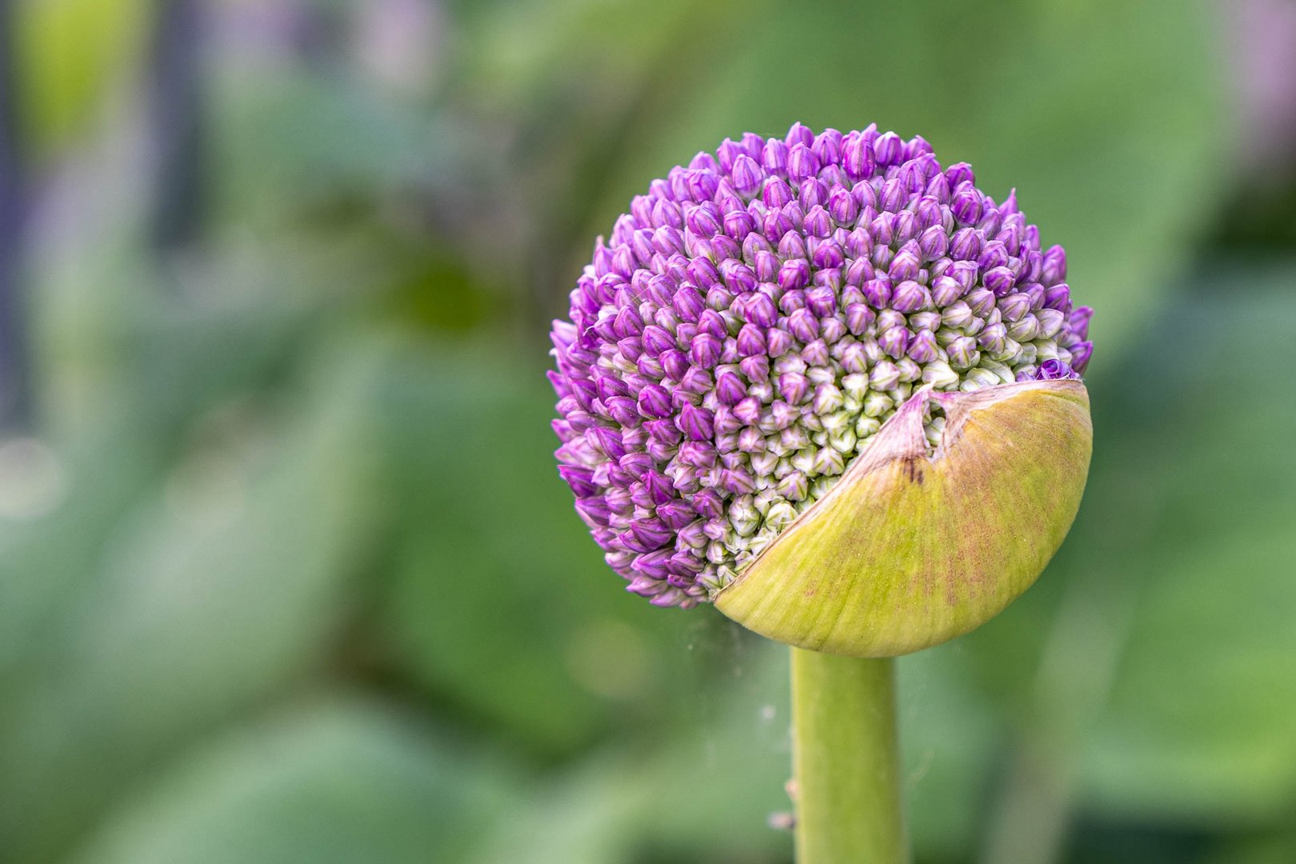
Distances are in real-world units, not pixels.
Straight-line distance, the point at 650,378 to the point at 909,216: 3 cm.
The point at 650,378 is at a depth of 20 cm.
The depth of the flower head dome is 19 cm.
